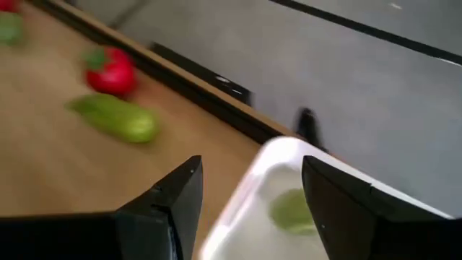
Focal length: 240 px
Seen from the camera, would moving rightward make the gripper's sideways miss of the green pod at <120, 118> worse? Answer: yes
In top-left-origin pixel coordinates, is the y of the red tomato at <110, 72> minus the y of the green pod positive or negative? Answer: negative
